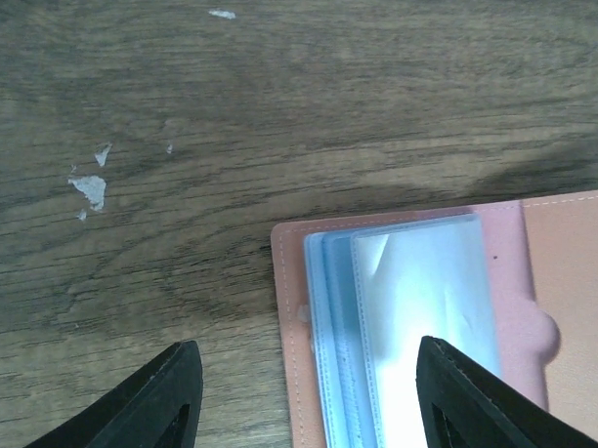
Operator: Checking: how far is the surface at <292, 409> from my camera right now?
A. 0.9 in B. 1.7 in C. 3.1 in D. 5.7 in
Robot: D. 5.7 in
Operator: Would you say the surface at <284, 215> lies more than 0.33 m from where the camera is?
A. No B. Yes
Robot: A. No
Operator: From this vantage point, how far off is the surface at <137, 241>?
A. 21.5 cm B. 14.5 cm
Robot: B. 14.5 cm
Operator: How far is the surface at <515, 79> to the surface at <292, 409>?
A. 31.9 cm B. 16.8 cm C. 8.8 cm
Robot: B. 16.8 cm
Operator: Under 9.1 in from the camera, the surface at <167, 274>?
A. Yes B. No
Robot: A. Yes
